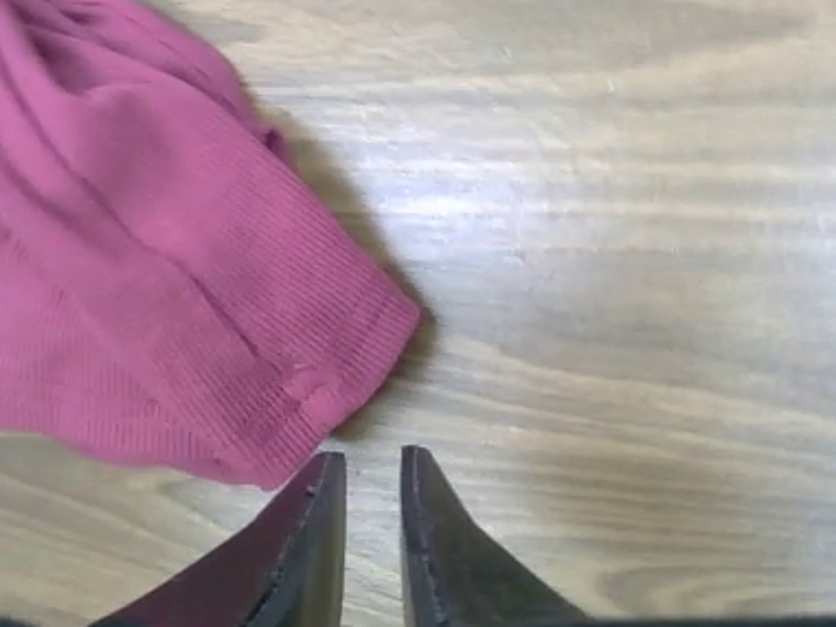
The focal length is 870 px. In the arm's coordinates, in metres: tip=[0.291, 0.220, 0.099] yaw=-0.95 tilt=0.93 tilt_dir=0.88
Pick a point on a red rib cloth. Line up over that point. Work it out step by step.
Red rib cloth: pixel (189, 318)
Going straight down, the gripper lands at: (479, 435)
Offset right in the image: about -0.061 m
Offset up in the image: about 0.029 m
Image right, in the arm's axes = (cos(yaw), sin(yaw)) = (cos(-0.95), sin(-0.95)) = (0.582, -0.813)
Image up, in the arm's axes = (-sin(yaw), cos(yaw)) = (0.813, 0.582)
Move = offset right * image right + offset up * image up = -0.061 * (0.582, -0.813) + 0.029 * (0.813, 0.582) = (-0.012, 0.066) m
New position = tip + move = (0.291, 0.220) + (-0.012, 0.066) = (0.279, 0.286) m
Distance to move = sqrt((-0.012)^2 + 0.066^2) = 0.067 m
Lined up before moving (within 0.02 m)? 0.067 >= 0.02, so no
